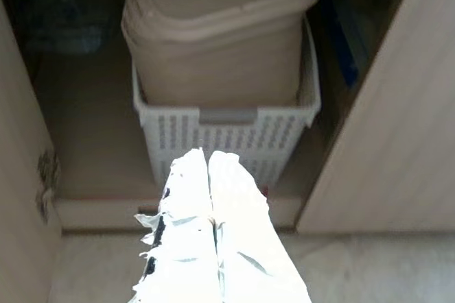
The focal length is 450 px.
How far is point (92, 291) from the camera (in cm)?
75.9
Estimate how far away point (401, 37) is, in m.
0.419
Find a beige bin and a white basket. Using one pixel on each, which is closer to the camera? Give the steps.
Beige bin: pixel (215, 6), depth ≈ 53.0 cm
White basket: pixel (255, 133), depth ≈ 64.4 cm
Depths: 53.0 < 64.4
Answer: beige bin
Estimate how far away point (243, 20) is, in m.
0.528
